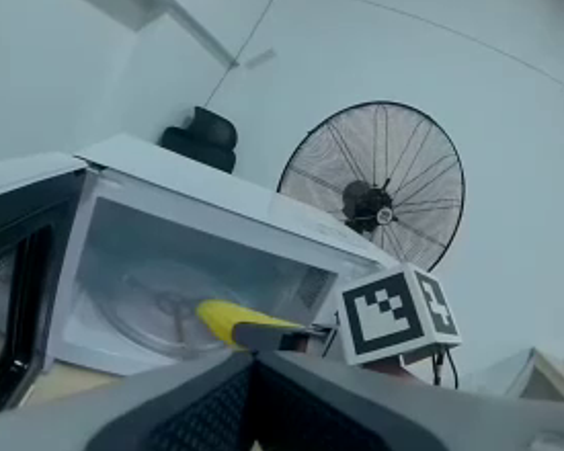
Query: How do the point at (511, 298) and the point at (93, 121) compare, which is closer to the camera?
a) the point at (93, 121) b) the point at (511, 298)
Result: a)
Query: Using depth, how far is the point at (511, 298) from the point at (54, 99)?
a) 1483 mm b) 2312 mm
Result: b)
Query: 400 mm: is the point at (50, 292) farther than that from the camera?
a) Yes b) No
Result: b)
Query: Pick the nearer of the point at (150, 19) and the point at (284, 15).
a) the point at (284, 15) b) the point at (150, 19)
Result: b)
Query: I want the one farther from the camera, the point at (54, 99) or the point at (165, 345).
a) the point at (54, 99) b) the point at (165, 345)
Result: a)
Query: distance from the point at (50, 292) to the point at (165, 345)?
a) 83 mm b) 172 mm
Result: b)
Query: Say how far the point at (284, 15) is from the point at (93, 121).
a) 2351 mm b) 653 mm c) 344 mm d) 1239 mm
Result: d)
